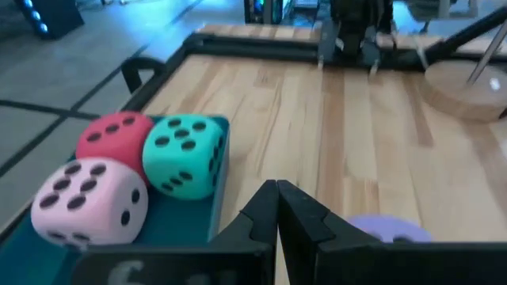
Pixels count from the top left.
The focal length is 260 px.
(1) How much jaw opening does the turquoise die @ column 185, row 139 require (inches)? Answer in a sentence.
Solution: A grasp on the turquoise die @ column 185, row 139 requires a jaw opening of about 3.5 inches.
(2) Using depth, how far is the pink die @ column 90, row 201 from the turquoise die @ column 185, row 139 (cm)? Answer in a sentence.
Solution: From the pink die @ column 90, row 201 to the turquoise die @ column 185, row 139 it is 10.9 centimeters.
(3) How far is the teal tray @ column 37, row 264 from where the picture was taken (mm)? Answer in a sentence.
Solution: The teal tray @ column 37, row 264 is at a depth of 248 millimeters.
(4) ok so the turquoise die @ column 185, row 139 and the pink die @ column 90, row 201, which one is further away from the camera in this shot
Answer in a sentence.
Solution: Of the turquoise die @ column 185, row 139 and the pink die @ column 90, row 201, the camera is farther from the turquoise die.
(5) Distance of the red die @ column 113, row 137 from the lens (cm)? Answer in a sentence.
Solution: From the viewpoint of this photo, the red die @ column 113, row 137 is 29.7 centimeters away.
